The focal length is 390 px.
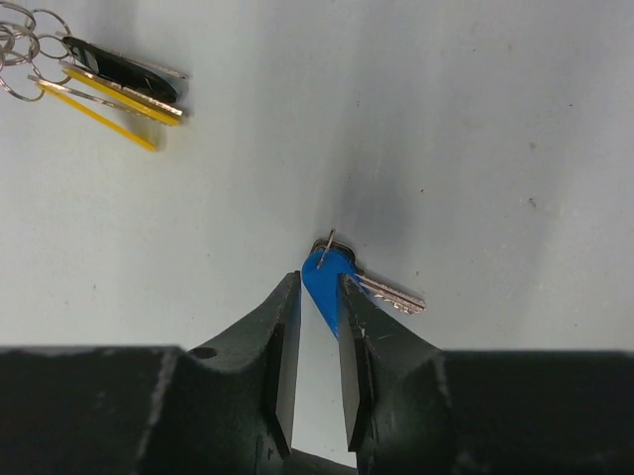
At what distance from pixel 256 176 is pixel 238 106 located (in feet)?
0.102

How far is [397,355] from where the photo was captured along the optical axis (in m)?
0.075

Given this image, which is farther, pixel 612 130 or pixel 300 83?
pixel 300 83

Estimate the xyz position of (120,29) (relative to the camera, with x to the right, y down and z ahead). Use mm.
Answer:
(-92, -97, 176)

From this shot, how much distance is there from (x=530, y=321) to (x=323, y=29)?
0.462ft

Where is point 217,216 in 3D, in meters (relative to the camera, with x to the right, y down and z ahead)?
(-0.048, -0.011, 0.179)

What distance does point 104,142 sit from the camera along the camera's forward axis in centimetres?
18.8

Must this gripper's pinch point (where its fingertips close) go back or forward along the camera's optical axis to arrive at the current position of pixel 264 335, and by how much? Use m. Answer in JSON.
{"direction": "back", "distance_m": 0.061}

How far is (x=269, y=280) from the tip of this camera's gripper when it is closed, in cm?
3.6

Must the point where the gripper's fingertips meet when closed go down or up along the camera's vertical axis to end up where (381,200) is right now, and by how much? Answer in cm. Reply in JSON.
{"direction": "up", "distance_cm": 3.3}

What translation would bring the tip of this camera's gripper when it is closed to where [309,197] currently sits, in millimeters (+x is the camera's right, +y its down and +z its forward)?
(-4, -35, 16)

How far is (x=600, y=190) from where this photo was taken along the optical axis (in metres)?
0.136

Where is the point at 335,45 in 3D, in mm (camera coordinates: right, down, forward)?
(5, -77, 153)

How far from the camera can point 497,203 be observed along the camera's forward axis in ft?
0.480

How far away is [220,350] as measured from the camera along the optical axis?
0.079 m

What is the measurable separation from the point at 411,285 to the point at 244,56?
0.119 meters

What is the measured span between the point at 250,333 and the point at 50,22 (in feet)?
0.642

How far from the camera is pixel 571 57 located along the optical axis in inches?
5.21

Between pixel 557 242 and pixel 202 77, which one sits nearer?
pixel 557 242

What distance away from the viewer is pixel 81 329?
21.4cm

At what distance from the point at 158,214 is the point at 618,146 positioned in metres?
0.191

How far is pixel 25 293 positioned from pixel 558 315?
271 mm

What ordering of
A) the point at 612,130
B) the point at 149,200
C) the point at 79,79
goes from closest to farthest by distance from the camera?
the point at 612,130 → the point at 79,79 → the point at 149,200

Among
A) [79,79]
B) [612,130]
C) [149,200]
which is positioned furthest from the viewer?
[149,200]

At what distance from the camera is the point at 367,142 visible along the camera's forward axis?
0.510 feet

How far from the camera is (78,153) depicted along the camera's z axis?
0.635 feet

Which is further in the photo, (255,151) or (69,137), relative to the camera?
(69,137)
